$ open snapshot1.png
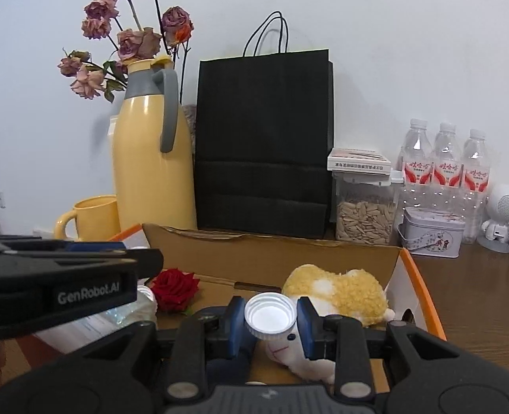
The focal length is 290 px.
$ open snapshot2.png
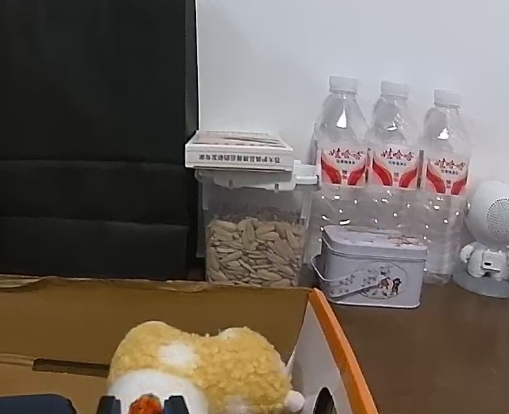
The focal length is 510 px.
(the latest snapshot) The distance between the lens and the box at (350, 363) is 9.1 in.
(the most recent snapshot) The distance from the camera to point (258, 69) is 23.4 in.
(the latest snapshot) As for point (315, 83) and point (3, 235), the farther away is point (315, 83).
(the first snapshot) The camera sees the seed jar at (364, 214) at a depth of 17.8 in.
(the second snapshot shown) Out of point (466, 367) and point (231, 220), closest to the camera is point (466, 367).
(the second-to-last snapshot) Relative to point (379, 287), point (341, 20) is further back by 9.6 in.
